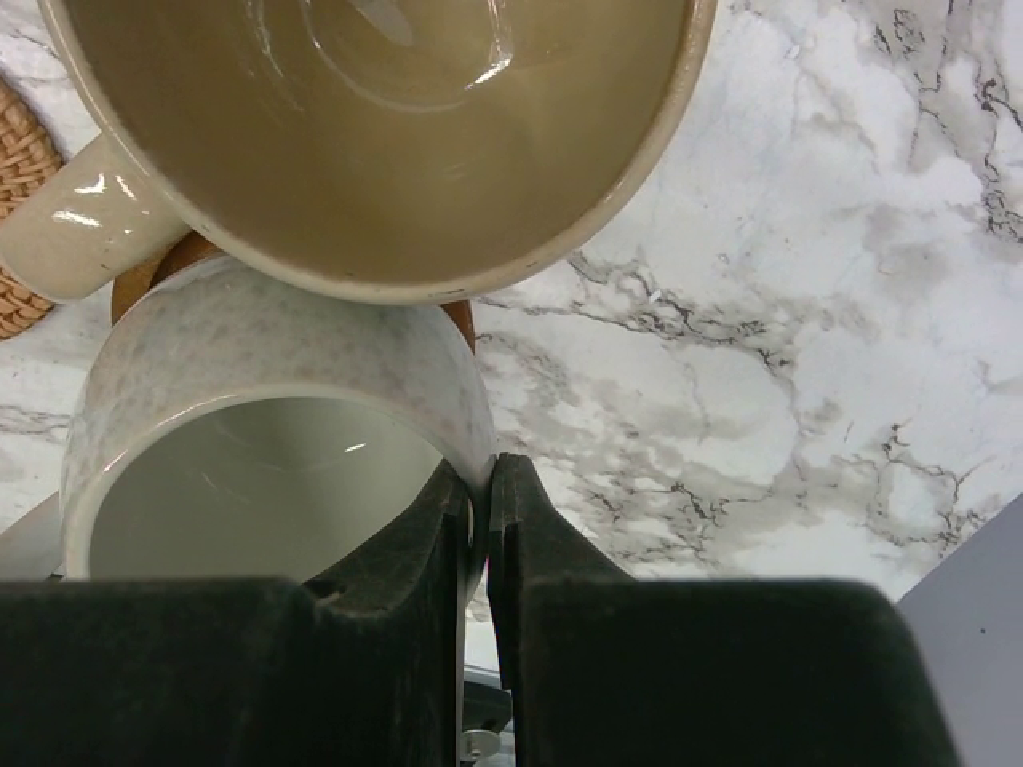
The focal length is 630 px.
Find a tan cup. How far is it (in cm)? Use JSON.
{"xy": [378, 151], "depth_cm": 14.1}
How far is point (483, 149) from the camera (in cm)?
14.4
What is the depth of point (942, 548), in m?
0.300
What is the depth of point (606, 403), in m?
0.234
